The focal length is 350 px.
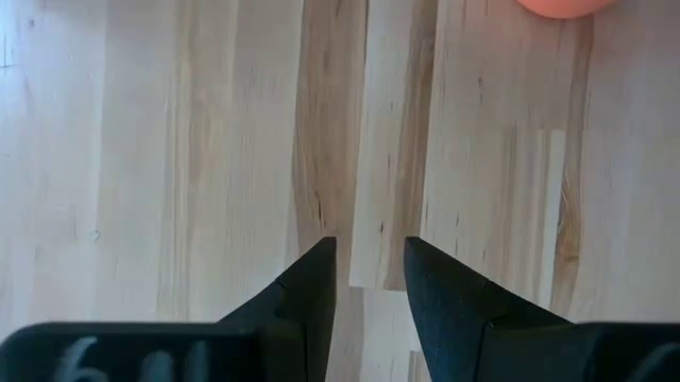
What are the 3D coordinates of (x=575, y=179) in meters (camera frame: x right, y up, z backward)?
(0.151, 0.009, -0.220)

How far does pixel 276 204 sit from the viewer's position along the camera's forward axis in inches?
9.10

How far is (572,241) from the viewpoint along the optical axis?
0.727 ft

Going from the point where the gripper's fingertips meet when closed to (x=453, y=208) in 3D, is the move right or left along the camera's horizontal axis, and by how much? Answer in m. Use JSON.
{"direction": "right", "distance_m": 0.062}

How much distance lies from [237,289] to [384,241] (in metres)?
0.10

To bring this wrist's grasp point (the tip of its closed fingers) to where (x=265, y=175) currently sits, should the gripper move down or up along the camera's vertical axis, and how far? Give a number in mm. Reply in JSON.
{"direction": "up", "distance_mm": 31}

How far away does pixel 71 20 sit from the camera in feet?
0.77

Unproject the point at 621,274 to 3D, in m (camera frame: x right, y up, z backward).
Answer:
(0.181, -0.052, -0.220)

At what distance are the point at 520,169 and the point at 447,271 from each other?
172 millimetres

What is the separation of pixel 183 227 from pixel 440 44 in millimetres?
211

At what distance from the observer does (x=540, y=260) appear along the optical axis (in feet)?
0.73

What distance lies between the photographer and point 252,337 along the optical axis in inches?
1.36

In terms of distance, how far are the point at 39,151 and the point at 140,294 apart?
12.3 cm

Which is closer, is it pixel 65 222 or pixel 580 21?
pixel 580 21

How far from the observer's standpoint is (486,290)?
7.0cm

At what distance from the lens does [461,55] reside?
22.2 centimetres

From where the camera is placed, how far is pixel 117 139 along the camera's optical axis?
236 mm

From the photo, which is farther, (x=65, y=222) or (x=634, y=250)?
(x=65, y=222)

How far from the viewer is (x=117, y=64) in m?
0.23

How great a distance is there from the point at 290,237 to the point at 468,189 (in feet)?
0.40

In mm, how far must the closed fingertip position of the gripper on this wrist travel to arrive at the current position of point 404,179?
124

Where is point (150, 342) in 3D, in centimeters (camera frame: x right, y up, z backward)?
(-2.0, -1.5, -3.5)

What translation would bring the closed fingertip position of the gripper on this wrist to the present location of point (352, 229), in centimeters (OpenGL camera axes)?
(-0.4, -0.5, -11.9)

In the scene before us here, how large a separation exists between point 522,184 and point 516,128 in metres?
0.04
